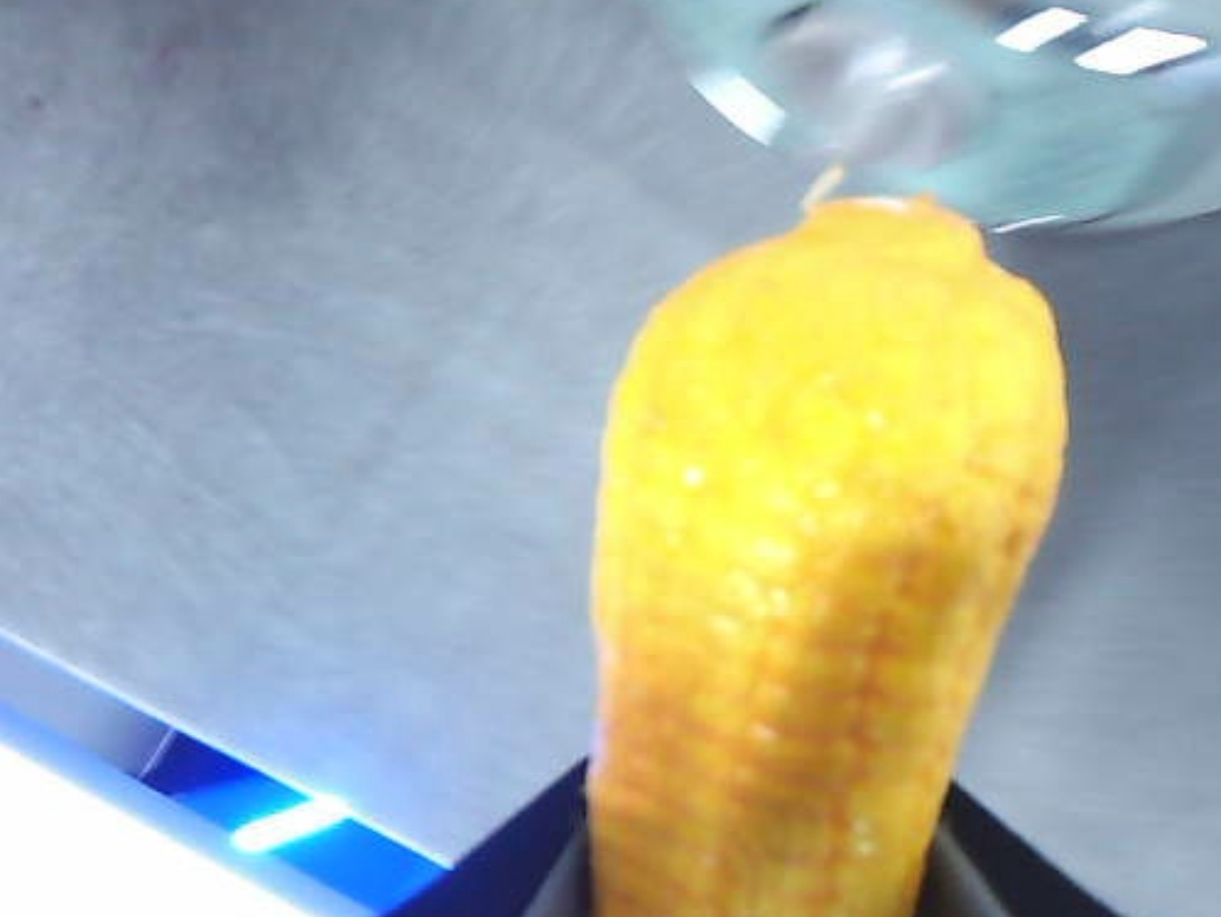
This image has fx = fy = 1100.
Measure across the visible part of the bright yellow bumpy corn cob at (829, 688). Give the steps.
True size ~ 3.4 cm
Opposite edges: (600, 669), (971, 701)
Size in pixels = sqrt((971 - 600)**2 + (701 - 669)**2) = 372 px
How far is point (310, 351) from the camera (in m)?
0.286
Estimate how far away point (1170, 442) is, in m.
0.301
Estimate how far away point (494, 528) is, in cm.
29.1
